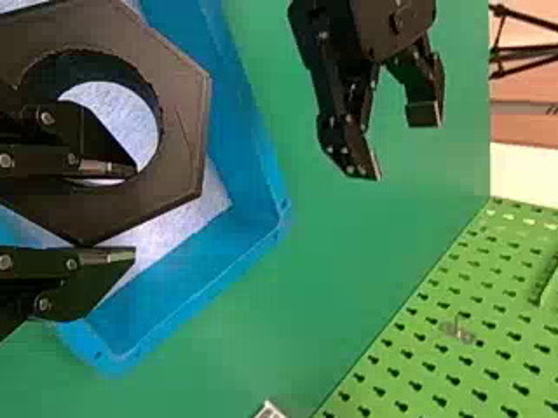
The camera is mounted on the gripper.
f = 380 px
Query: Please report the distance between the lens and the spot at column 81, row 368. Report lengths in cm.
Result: About 41.0 centimeters.
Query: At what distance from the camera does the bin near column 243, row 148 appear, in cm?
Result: About 37.1 centimeters.
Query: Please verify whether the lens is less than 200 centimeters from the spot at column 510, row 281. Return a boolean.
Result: True
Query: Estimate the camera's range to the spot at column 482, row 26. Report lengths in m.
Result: About 0.815 meters.
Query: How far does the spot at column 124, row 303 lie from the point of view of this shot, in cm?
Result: About 37.1 centimeters.
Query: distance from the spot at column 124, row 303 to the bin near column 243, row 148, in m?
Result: About 0.192 meters.
